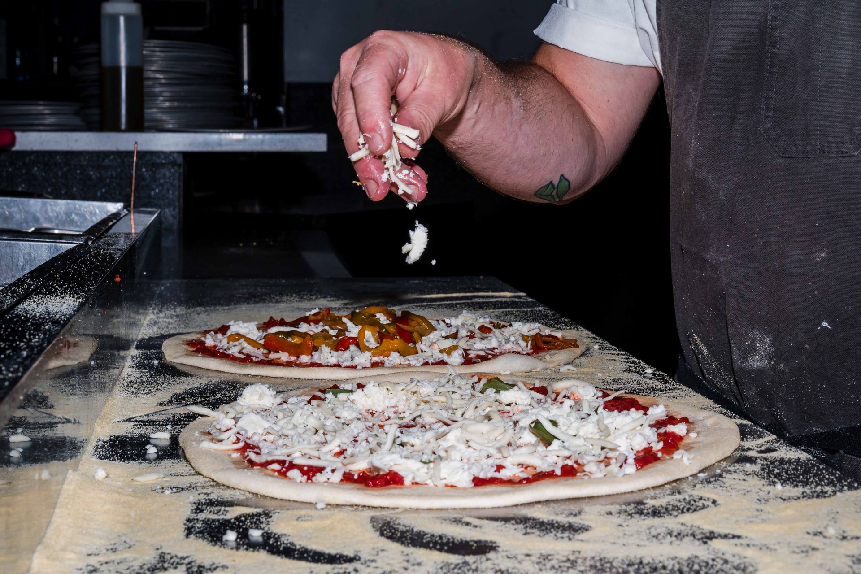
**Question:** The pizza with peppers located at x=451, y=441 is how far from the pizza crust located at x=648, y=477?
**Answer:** About 11.7 centimetres.

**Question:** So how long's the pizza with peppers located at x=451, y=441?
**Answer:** About 33.1 centimetres.

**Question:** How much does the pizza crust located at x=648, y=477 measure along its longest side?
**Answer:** About 30.0 centimetres.

